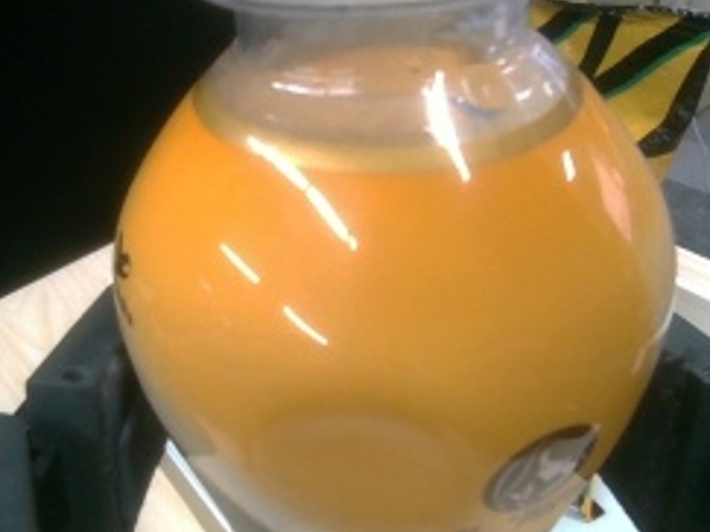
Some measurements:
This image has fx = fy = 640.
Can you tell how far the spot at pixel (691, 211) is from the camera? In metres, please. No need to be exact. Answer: 1.52 m
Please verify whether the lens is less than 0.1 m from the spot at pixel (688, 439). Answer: yep
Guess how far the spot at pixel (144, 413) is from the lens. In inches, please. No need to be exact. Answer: 3 in
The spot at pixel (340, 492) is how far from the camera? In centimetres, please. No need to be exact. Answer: 6 cm
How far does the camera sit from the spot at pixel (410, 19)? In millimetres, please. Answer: 56 mm
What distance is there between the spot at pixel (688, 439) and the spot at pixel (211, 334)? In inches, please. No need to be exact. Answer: 2 in
